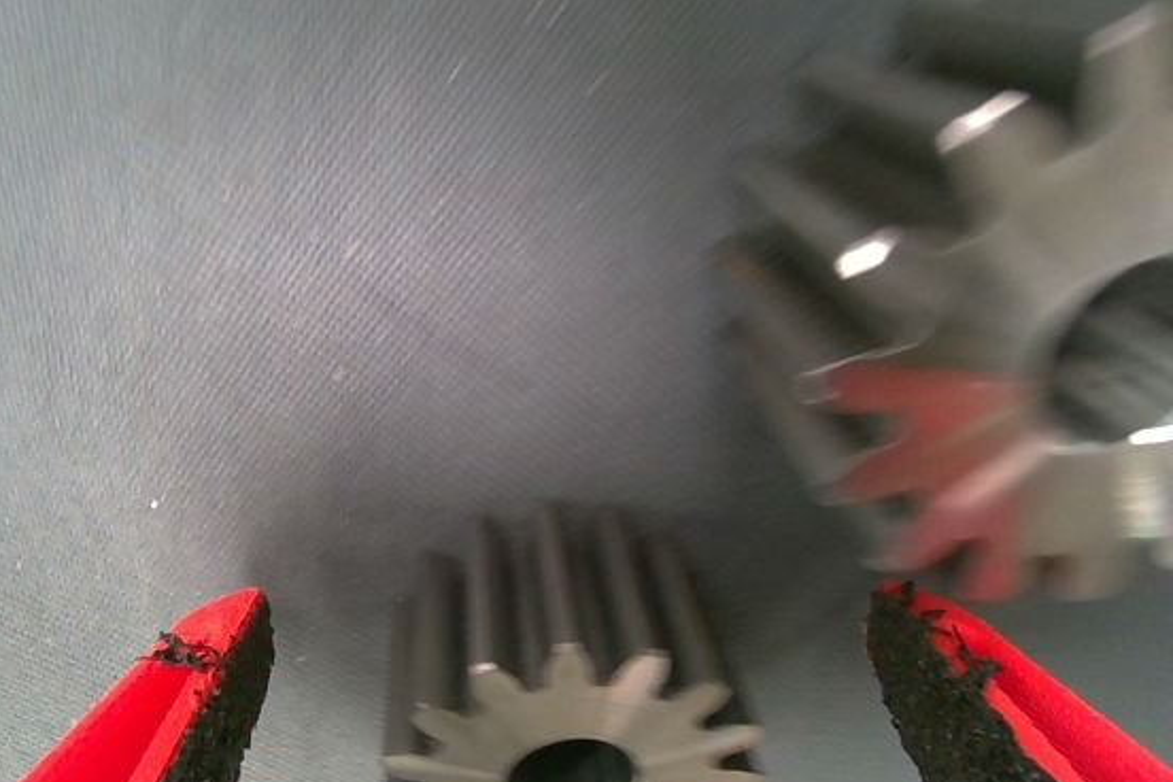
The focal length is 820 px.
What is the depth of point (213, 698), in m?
0.081
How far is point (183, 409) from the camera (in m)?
0.092
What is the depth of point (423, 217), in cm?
8.5
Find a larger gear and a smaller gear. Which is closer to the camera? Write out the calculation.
Larger gear: at (1004, 321), depth ≈ 6.1 cm
Smaller gear: at (568, 736), depth ≈ 8.5 cm
Depths: 6.1 < 8.5
Answer: larger gear
